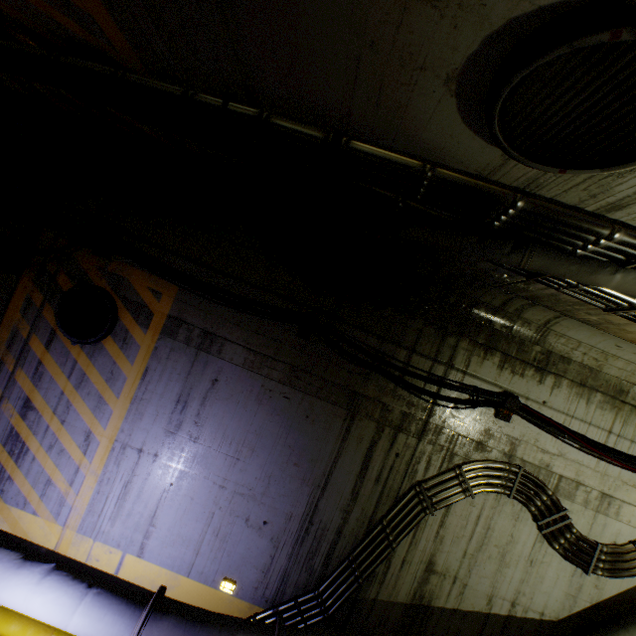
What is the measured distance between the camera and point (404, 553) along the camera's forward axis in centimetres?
441

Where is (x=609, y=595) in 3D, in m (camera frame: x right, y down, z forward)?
(4.06, 3.87, 4.43)

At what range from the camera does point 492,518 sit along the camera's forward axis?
14.5 feet

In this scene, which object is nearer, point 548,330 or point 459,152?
point 459,152

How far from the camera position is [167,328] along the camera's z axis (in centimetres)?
445

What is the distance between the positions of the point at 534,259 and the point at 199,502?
16.0 ft

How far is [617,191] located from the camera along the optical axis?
178 cm

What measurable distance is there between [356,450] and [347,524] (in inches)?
40.1

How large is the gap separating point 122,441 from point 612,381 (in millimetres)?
6919

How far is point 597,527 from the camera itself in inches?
175

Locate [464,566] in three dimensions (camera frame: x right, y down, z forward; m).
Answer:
(2.03, 3.46, 4.41)

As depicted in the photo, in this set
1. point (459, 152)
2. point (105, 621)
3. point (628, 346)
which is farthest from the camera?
point (628, 346)

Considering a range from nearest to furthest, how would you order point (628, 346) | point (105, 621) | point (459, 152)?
point (459, 152)
point (105, 621)
point (628, 346)

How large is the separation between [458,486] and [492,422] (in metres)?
0.99

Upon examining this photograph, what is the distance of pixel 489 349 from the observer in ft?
14.7

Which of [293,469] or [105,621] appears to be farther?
[293,469]

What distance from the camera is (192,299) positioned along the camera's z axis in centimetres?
446

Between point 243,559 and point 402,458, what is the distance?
2599 millimetres

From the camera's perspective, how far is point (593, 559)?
4.34m

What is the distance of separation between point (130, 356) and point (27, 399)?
1538 mm

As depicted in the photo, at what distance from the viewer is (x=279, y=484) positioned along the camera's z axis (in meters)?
4.41

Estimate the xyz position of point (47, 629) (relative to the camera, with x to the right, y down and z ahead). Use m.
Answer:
(-2.85, 3.28, 3.34)

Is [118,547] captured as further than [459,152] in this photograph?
Yes
